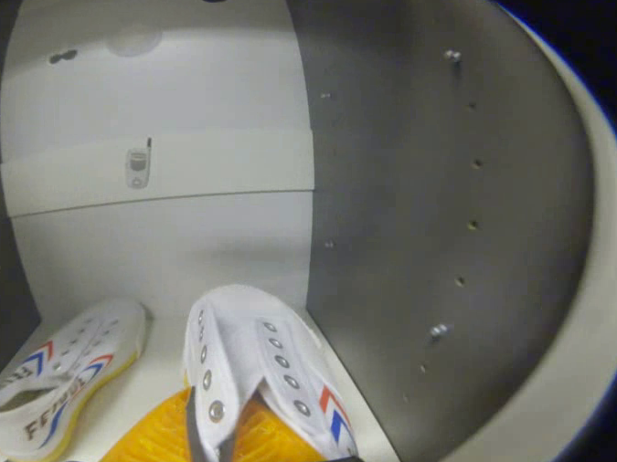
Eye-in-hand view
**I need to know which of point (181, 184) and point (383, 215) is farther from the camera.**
Point (181, 184).

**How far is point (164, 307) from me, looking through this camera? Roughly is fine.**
31cm.

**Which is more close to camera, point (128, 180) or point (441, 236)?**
Point (441, 236).

